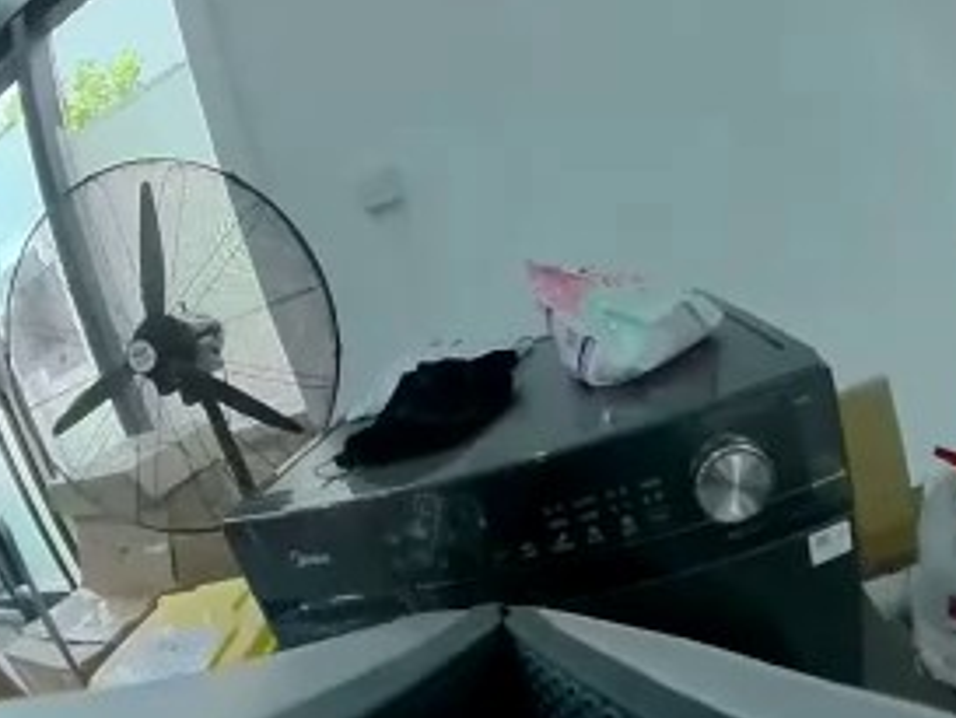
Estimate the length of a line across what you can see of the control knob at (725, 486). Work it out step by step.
Real size ≈ 6.3 cm
Opposite edges: (703, 509), (763, 450)
Size in pixels = √((763 - 703)² + (509 - 450)²) = 84 px
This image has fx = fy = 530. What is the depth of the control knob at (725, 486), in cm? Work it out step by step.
Depth = focal length × real size / size in pixels = 530 × 6.3 / 84 = 39.8 cm
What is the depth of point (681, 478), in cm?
38.8
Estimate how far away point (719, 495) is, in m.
0.382
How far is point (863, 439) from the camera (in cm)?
105.2
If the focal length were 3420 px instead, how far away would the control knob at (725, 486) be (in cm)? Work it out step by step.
Depth = focal length × real size / size in pixels = 3420 × 6.3 / 84 = 256.5 cm
